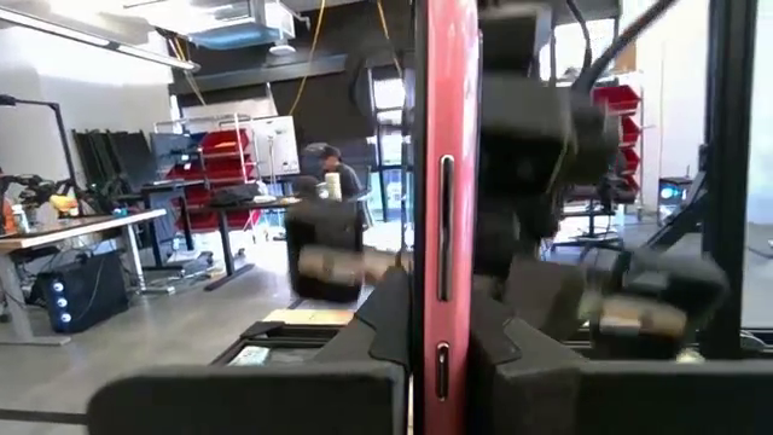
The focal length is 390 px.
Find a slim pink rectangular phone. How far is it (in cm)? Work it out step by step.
Location: (454, 92)
Edges: (416, 217), (474, 217)
Apparent span = 474 − 416 = 58 px
True span ≈ 1.0 cm
Depth = focal length × true span / apparent span = 390 × 1.0 / 58 = 6.7 cm
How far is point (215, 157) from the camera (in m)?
4.701
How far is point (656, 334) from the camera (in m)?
0.159
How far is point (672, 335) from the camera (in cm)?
15.8
